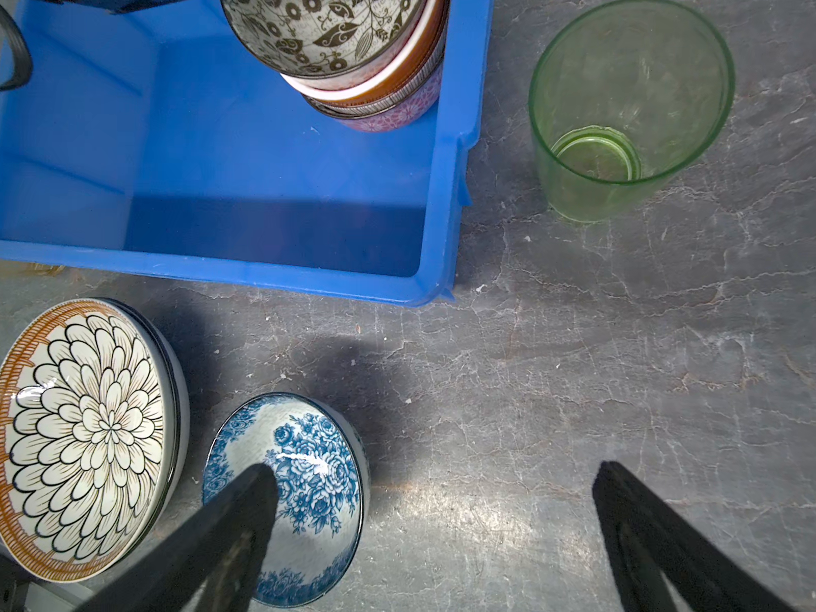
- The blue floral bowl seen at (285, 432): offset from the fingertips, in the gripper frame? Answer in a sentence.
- Go 11.0 cm left, 11.6 cm down and 12.5 cm forward.
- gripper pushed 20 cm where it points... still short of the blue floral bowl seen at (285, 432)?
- No.
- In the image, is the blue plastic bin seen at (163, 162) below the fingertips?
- No.
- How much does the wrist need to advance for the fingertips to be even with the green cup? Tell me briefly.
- About 19.0 cm.
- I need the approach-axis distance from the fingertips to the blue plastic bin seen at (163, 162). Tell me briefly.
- Approximately 29.5 cm.
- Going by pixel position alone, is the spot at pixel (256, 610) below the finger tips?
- Yes.
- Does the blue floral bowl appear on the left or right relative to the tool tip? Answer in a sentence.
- I'd say left.
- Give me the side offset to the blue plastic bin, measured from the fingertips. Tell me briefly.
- About 26.3 cm left, I think.
